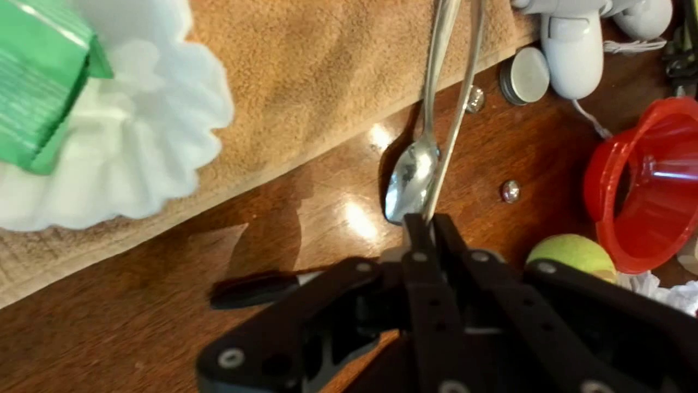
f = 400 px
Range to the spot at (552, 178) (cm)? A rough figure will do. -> It's 35 centimeters away.
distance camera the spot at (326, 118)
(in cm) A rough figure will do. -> Close to 24 centimeters.
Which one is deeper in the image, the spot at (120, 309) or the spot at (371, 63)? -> Farther: the spot at (371, 63)
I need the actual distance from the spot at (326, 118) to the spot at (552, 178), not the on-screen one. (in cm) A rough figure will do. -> approx 22 centimeters
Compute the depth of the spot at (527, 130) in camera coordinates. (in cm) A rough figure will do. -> Roughly 33 centimeters.
